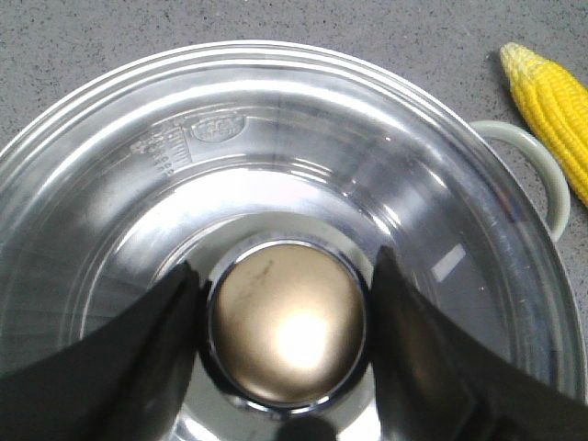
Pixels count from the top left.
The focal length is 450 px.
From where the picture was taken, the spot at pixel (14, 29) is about 348 mm away.
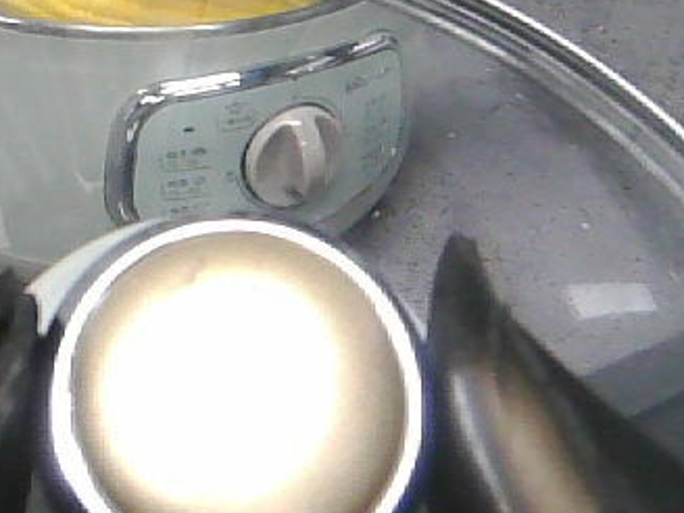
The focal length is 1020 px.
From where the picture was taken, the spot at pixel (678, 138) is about 193 mm away.
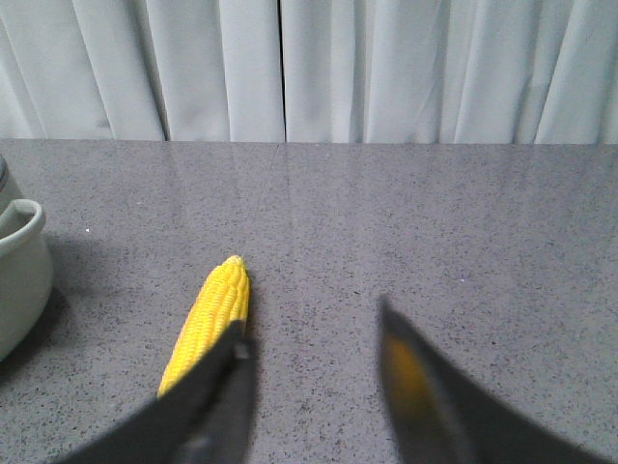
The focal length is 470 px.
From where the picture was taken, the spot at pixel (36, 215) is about 354 mm away.
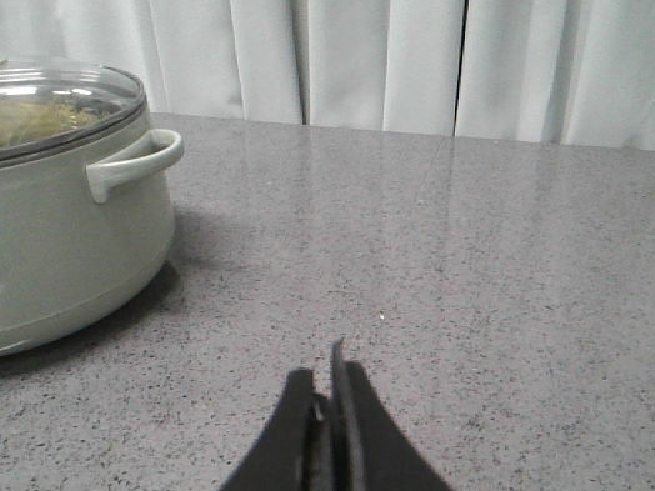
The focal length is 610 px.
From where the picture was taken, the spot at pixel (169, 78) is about 845 mm away.
